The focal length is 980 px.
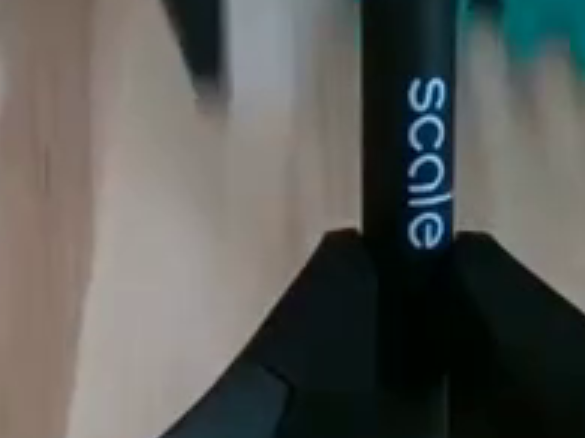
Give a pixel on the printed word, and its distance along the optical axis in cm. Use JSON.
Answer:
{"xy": [430, 157], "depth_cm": 9.7}

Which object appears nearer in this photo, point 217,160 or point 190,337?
point 190,337

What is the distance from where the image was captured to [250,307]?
1.019 feet

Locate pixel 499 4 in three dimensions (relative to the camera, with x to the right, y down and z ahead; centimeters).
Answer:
(7.5, -7.8, 34.5)

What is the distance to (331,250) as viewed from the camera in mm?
102

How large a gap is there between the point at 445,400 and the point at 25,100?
0.29 meters

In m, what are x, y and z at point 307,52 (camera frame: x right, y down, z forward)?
(0.006, -0.062, 0.359)

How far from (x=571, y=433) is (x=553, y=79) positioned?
11.83 inches

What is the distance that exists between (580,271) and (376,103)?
9.15 inches

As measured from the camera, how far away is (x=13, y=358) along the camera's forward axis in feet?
1.00

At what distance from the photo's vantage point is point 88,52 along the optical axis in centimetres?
36.3

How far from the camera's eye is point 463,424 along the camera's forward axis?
0.286ft

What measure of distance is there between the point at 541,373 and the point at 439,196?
0.03 m

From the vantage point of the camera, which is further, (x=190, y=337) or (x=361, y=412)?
(x=190, y=337)

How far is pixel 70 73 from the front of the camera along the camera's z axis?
0.36 metres

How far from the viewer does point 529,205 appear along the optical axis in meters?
0.32

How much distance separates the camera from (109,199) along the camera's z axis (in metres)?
0.33

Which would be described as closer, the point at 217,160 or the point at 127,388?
the point at 127,388
